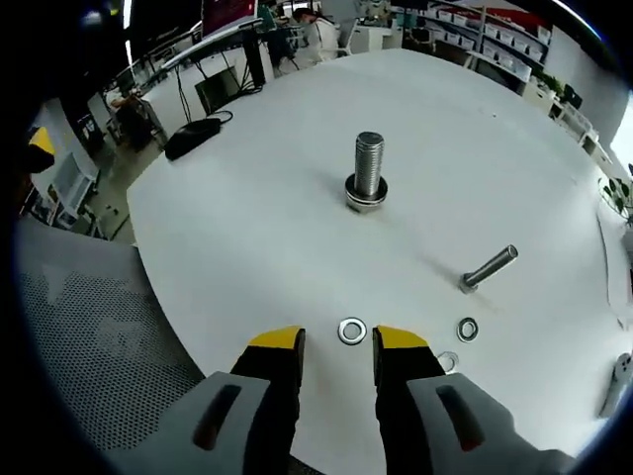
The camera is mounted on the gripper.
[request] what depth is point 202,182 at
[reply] 0.217 metres.
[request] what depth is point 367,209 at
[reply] 0.168 metres.
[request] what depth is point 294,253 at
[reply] 0.161 metres.
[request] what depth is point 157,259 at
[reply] 0.168 metres.
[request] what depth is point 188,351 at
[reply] 0.123 metres.
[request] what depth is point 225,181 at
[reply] 0.212 metres.
